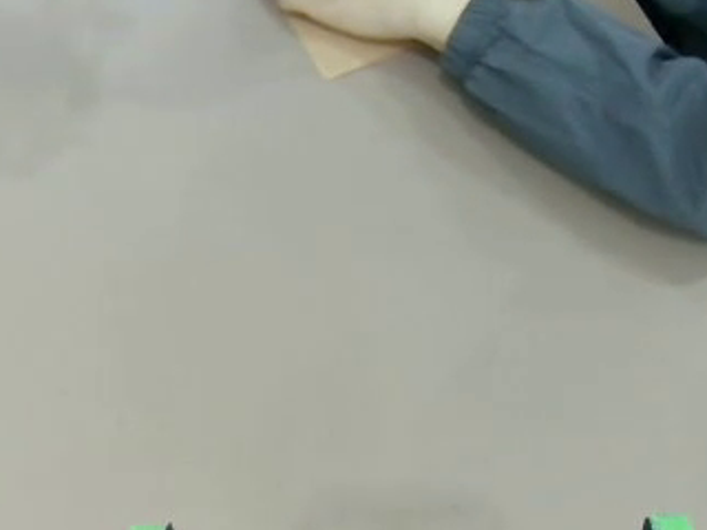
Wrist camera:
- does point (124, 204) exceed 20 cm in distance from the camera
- Yes.
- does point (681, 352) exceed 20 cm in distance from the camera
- Yes.
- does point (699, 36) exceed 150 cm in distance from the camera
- No.
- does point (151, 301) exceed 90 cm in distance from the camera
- No.
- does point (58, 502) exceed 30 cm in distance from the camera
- Yes.
